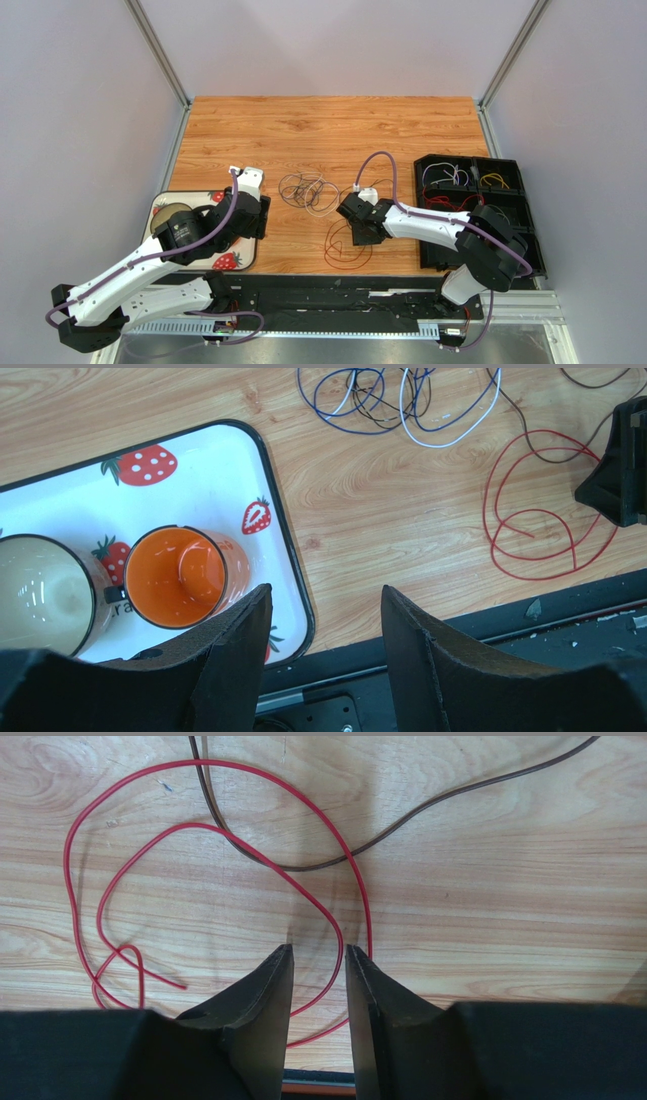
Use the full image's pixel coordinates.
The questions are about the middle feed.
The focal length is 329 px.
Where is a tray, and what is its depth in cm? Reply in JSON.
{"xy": [205, 482], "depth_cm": 35.5}
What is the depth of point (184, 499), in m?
0.357
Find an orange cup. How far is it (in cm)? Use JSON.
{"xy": [176, 577], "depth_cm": 34.4}
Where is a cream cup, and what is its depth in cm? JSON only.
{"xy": [41, 596], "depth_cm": 34.1}
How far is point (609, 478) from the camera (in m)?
0.286
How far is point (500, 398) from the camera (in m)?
0.348
